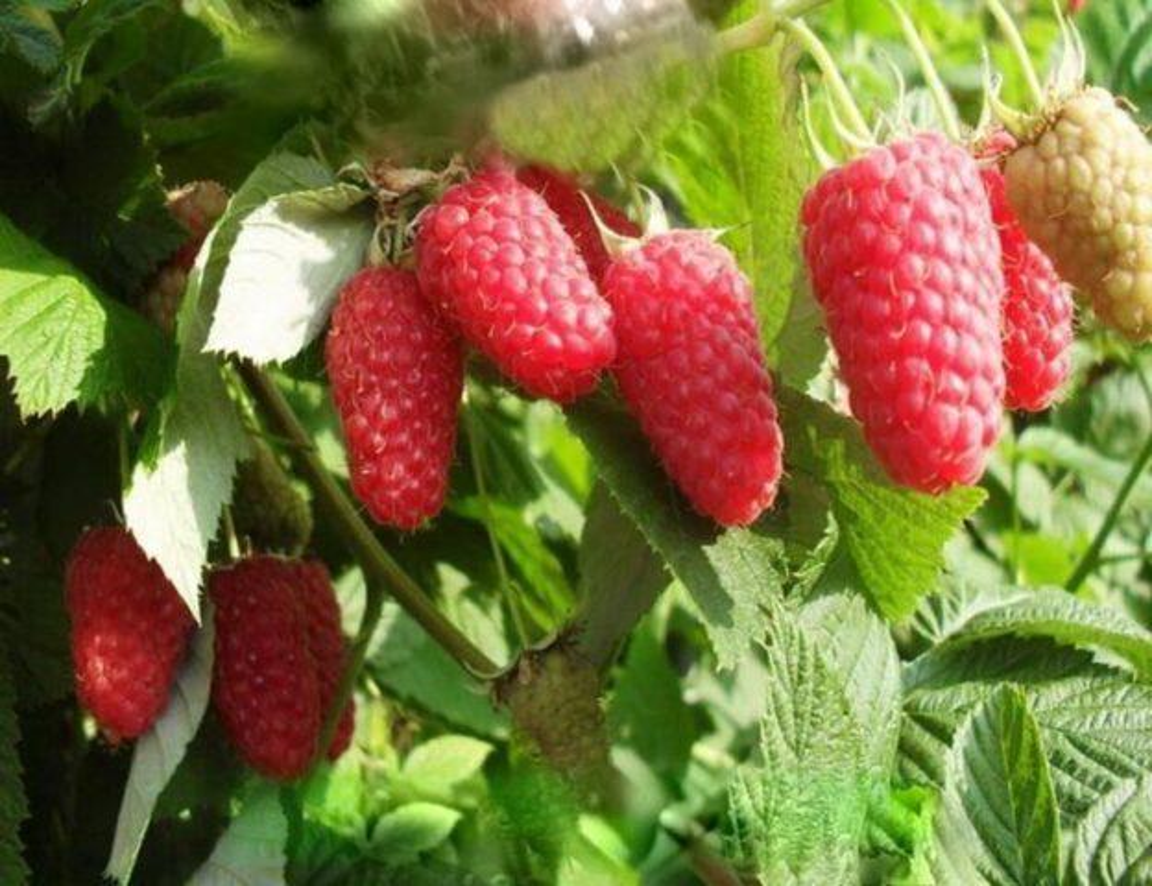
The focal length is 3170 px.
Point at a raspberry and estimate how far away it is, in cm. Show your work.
Pixel: (914, 307)
Opposite edges: (888, 148), (940, 491)
Size in the image = √((940 - 888)² + (491 - 148)²) = 347 px
Physical size ≈ 3.9 cm
Distance = focal length · physical size / size in the image = 3170 · 3.9 / 347 = 35.6 cm
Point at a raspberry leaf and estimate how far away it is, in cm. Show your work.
Pixel: (202, 407)
Opposite edges: (165, 573), (290, 137)
Size in the image = √((290 - 165)² + (573 - 137)²) = 454 px
Physical size ≈ 5.6 cm
Distance = focal length · physical size / size in the image = 3170 · 5.6 / 454 = 39.1 cm
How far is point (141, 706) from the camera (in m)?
0.413
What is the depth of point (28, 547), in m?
0.459
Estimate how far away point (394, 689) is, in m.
0.514
